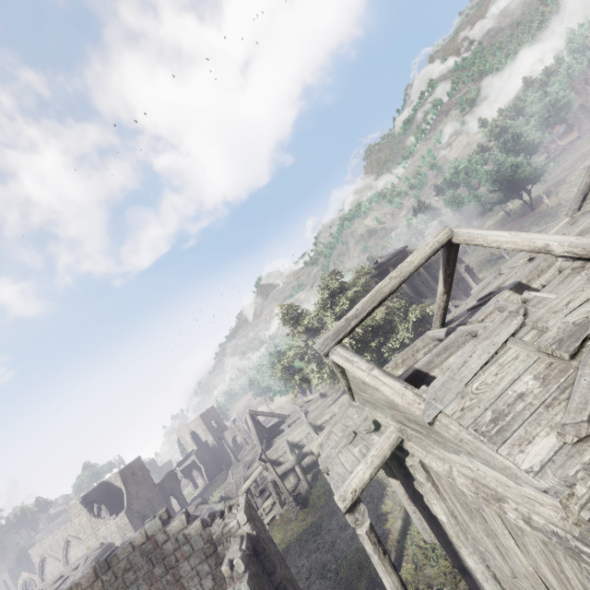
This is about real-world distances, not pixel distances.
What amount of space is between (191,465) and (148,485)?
1635 centimetres

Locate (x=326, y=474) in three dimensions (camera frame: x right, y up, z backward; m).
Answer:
(0.99, -5.58, -9.19)

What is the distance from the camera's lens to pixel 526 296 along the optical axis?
6.02 m

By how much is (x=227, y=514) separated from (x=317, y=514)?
382 inches

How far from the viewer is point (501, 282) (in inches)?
481

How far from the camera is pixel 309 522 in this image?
58.5 ft

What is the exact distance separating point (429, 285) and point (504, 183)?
3714 cm

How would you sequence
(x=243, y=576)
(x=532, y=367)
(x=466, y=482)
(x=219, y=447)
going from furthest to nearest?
(x=219, y=447) > (x=243, y=576) > (x=466, y=482) > (x=532, y=367)

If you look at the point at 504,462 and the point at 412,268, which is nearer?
the point at 504,462

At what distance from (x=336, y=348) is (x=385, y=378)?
1.76m

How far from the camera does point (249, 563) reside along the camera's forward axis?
369 inches

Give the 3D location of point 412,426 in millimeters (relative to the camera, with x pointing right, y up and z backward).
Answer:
(2613, -2921, -6559)

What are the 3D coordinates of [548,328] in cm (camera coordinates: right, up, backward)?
(429, -57, -500)

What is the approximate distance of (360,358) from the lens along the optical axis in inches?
274

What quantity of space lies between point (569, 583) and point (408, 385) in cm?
307

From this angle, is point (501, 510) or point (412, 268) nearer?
point (501, 510)

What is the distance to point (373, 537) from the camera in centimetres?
691

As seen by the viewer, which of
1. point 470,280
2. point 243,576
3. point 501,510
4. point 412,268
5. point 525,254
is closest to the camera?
point 501,510

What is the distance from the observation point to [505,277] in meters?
12.7

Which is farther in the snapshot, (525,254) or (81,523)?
(81,523)

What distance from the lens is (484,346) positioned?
5312 millimetres

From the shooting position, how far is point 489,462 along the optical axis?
412 cm

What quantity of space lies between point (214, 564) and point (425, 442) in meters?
9.38
